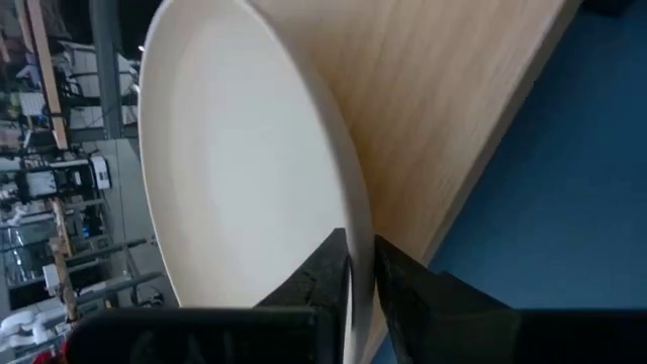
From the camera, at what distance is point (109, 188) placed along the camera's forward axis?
414.3 centimetres

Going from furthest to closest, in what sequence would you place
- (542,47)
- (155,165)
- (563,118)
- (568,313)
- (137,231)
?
(137,231) > (155,165) > (563,118) > (542,47) > (568,313)

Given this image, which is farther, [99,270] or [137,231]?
[137,231]

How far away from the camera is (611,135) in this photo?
0.331ft

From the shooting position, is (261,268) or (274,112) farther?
(261,268)

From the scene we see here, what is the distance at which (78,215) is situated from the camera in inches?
151.04

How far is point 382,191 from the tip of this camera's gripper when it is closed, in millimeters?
26

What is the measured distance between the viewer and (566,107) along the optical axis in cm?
10.8

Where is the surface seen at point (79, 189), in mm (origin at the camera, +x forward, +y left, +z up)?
(3980, 3000, -63)

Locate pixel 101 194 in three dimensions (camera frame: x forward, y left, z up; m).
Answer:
(4.074, 2.790, -0.128)

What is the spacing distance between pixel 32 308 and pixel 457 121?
3746mm

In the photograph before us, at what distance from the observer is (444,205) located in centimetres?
10.6

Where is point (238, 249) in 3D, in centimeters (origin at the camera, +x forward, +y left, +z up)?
(19.6, 5.2, -3.9)

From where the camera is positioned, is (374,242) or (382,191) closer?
(374,242)

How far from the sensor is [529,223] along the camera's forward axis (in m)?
0.123

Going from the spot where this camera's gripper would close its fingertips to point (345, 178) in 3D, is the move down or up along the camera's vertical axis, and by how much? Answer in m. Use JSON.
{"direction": "up", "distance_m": 0.020}

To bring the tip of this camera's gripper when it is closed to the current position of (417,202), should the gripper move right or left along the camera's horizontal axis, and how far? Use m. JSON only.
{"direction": "right", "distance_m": 0.021}

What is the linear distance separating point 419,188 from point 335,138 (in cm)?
3.8

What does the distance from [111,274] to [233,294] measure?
13.035 feet

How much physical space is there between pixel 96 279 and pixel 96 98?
2.178m

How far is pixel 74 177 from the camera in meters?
4.008

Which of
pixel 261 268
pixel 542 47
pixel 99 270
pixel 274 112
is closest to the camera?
pixel 542 47

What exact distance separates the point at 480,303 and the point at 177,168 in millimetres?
198

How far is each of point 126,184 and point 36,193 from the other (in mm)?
888

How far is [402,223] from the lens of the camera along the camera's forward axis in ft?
0.393

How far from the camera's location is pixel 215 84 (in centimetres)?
16.7

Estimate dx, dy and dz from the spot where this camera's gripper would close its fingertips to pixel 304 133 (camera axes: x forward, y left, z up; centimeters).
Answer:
(2.2, 1.9, 3.9)
